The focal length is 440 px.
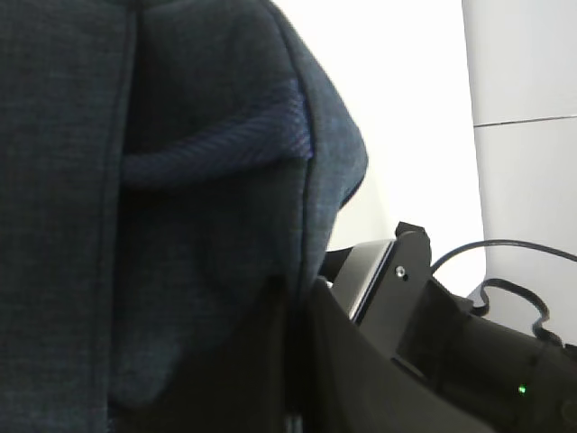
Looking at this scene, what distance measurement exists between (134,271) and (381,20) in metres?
0.524

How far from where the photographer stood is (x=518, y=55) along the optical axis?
74.9cm

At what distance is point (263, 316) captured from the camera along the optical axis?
0.094 metres

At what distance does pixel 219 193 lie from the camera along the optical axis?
117 millimetres

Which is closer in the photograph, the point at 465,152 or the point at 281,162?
the point at 281,162

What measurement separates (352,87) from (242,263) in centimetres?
43.0

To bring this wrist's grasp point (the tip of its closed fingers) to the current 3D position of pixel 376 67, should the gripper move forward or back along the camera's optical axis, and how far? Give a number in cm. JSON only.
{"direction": "forward", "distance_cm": 42.3}

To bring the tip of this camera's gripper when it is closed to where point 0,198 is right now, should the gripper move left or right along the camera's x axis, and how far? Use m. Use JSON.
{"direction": "left", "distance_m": 0.065}

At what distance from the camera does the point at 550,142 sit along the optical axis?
75.8cm

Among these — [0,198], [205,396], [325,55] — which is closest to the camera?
[205,396]

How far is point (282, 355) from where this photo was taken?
0.267 feet

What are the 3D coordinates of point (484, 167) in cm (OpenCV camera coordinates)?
(36.3, -6.4, 82.6)

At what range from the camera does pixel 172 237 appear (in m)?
0.119

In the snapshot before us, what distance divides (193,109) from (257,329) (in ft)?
0.206

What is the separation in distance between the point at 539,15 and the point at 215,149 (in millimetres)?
791

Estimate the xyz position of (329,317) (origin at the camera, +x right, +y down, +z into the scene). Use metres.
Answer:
(0.009, 0.024, 0.094)

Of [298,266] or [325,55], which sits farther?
[325,55]

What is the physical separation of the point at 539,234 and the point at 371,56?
50.6 cm

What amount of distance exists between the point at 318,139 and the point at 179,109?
4.1cm

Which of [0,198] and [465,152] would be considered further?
[465,152]

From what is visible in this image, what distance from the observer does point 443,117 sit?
676mm

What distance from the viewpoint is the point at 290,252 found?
105 mm

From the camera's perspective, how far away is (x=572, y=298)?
842 mm

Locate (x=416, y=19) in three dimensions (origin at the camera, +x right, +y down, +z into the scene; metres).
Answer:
(0.179, -0.255, 0.624)

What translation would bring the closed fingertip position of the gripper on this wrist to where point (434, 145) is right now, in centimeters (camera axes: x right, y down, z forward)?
(21.2, -11.5, 53.4)

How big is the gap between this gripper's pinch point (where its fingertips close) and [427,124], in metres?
0.575

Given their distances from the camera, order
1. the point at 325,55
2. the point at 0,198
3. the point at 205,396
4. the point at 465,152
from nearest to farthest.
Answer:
1. the point at 205,396
2. the point at 0,198
3. the point at 325,55
4. the point at 465,152
